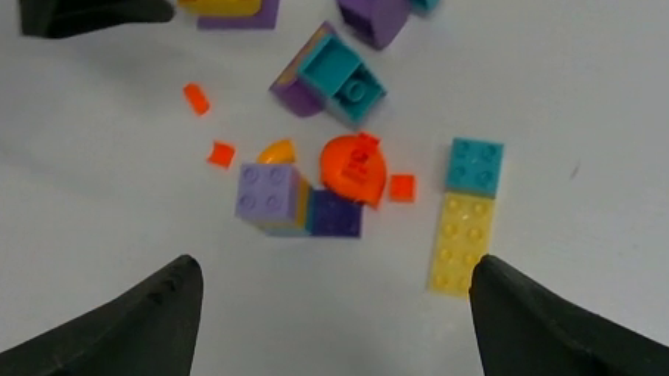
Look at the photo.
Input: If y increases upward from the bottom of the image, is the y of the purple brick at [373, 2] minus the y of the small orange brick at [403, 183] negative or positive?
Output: positive
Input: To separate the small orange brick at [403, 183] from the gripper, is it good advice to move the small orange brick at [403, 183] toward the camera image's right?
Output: yes
